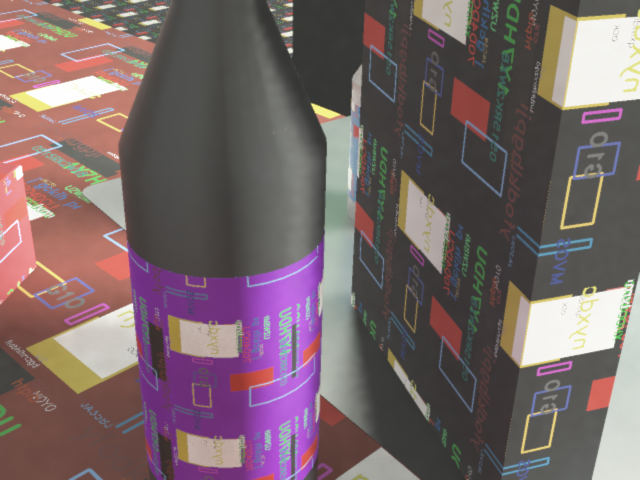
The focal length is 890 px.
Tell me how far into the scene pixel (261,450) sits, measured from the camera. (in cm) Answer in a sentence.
The depth is 35.3 centimetres.
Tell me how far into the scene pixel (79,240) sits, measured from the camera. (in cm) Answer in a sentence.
The depth is 63.6 centimetres.
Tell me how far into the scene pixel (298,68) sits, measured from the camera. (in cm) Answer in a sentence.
The depth is 242.4 centimetres.
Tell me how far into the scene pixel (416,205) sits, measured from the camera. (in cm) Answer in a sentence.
The depth is 44.7 centimetres.
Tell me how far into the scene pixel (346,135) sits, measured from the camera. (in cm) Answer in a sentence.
The depth is 81.5 centimetres.
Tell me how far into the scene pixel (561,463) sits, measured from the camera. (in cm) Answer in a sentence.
The depth is 40.6 centimetres.
